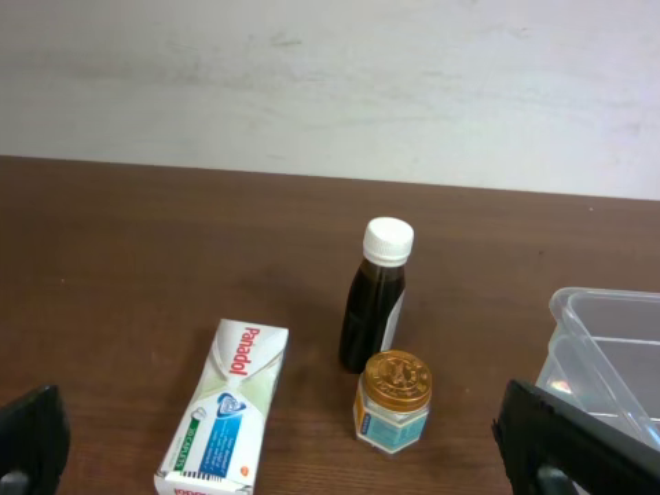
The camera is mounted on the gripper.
For the gripper to line itself up with the shiny embossed gold lid at (398, 378), does it need to move left or right? Right
To bring the dark bottle at (376, 296) to the blue-and-white label at (228, 414), should the robot move it toward the left or the right side of the image? Left
To avoid a collision with the white cardboard Panadol box at (211, 461), should the gripper sidestep left or right? Right
To get to the shiny embossed gold lid at (398, 378), what vertical direction in the photo does the white cardboard Panadol box at (211, 461) need to move in? Up
With respect to the image's vertical axis, is the white cardboard Panadol box at (211, 461) displaced down or up from the dark bottle at (376, 296)? Down
Within the camera frame, is the dark bottle at (376, 296) situated up or down from the blue-and-white label at (228, 414)? Up
Would advancing the gripper 0.1 meters along its pointing direction leave the fingertips short of the point level with the blue-and-white label at (228, 414)? (yes/no) Yes
